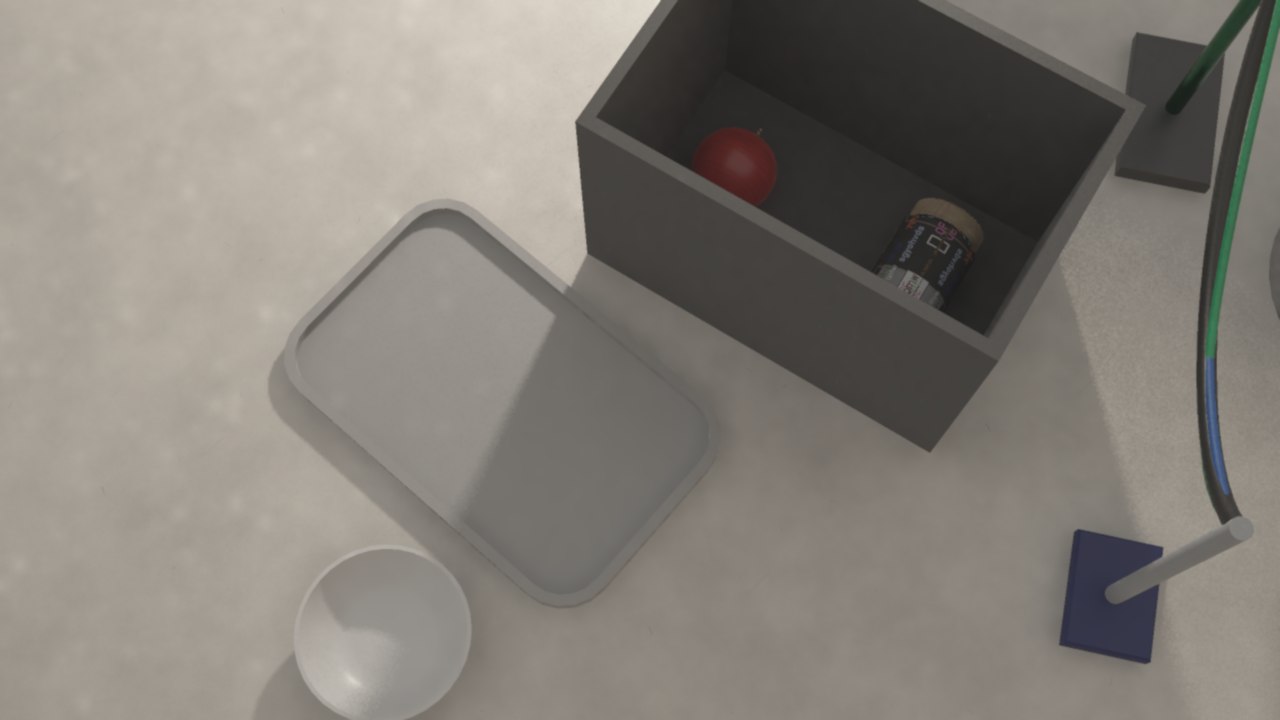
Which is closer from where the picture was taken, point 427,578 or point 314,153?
point 427,578

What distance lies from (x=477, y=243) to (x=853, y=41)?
322 millimetres

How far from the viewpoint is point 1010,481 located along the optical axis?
3.554 feet

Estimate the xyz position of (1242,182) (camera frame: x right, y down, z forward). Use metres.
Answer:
(0.388, -0.114, 0.953)

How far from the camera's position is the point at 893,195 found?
115.1 centimetres

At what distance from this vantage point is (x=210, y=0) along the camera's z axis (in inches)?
47.55

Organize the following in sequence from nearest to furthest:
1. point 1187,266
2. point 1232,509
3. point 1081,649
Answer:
point 1232,509 < point 1081,649 < point 1187,266

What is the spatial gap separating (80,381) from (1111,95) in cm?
76.0

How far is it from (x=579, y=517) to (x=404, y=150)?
32.7 centimetres

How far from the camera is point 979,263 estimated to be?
3.717ft

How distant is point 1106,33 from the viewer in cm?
119.8

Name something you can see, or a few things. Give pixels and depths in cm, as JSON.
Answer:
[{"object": "bowl", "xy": [382, 633], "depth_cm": 104.5}]

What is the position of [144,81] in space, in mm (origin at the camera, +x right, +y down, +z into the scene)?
(-397, -223, 1185)

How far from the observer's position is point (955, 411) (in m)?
0.99

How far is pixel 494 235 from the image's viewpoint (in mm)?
1129

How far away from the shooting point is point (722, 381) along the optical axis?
1.11 metres

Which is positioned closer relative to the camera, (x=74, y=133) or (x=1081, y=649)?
(x=1081, y=649)

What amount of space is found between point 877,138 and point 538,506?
38.4cm
